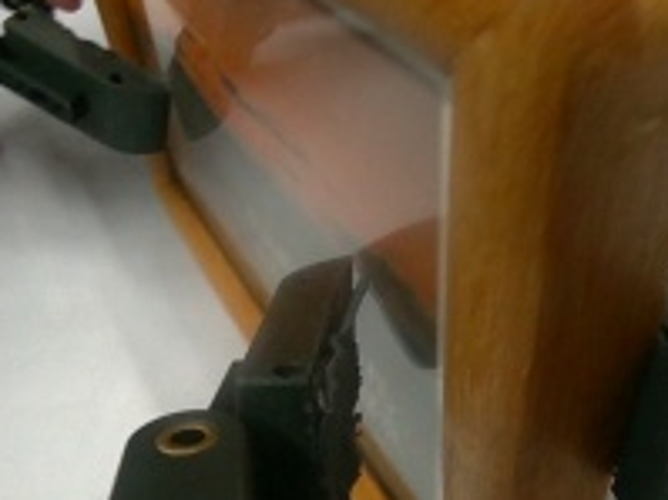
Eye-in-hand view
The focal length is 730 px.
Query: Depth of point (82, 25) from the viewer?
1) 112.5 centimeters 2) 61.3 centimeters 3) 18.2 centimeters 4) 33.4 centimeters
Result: 4)
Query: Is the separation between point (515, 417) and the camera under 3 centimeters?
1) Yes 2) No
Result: 2)
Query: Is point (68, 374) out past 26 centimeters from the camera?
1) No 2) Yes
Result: 1)
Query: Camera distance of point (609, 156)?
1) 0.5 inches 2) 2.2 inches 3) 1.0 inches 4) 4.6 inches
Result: 2)
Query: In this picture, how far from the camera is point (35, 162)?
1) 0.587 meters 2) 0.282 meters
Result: 2)
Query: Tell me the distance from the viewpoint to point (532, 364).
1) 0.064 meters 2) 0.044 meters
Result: 1)
